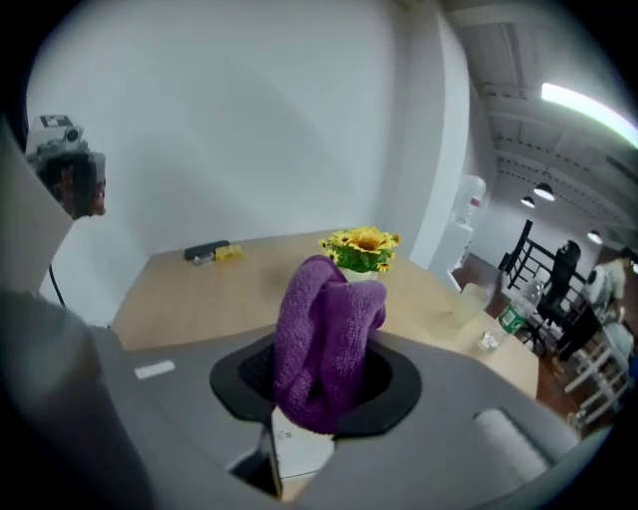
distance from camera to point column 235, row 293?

13.7 inches

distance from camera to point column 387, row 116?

24.8 inches

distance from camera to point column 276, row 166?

21.3 inches

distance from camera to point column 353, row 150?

25.8 inches

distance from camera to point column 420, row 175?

29.1 inches

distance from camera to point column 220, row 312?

11.5 inches

